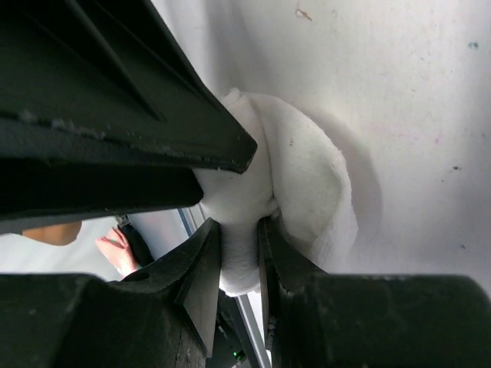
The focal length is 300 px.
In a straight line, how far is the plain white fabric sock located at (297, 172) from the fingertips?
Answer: 0.047 meters.
